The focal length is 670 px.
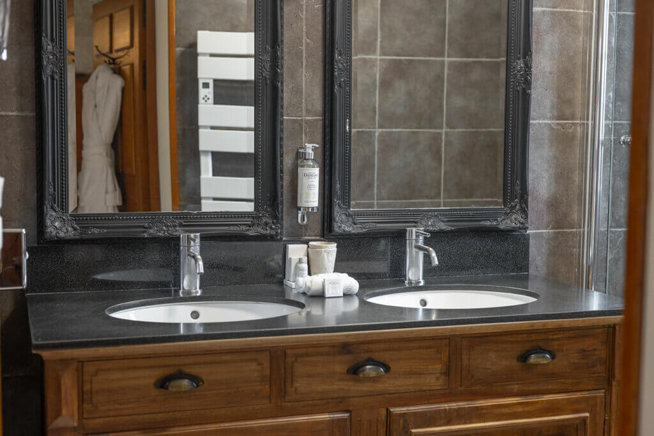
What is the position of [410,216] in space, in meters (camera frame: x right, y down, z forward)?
(0.27, 0.00, 2.12)

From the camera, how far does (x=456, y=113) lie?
84.8 inches

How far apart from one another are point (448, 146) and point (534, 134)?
32 centimetres

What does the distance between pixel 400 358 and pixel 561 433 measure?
1.66ft

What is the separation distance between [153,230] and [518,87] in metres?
1.25

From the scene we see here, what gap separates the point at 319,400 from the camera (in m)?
1.56

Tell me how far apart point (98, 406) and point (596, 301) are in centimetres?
129

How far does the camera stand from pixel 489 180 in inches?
86.6

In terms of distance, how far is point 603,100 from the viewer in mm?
2182

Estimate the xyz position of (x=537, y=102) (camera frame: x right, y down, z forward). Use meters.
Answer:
(0.71, -0.39, 2.24)

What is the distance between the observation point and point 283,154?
6.64 feet

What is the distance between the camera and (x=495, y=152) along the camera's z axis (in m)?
2.20

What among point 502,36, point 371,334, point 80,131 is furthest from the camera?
point 502,36

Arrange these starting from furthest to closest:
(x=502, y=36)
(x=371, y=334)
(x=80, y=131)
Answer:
(x=502, y=36) → (x=80, y=131) → (x=371, y=334)

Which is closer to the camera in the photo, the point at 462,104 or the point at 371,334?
the point at 371,334

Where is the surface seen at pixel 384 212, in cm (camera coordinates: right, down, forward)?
(18, -2, 210)

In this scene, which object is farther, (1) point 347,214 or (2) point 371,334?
(1) point 347,214

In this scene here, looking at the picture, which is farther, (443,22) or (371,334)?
(443,22)

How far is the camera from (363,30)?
2047mm

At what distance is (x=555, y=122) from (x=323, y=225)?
0.88 metres

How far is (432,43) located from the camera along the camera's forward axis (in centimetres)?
211

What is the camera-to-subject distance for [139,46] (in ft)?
6.19

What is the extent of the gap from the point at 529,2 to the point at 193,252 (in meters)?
1.35
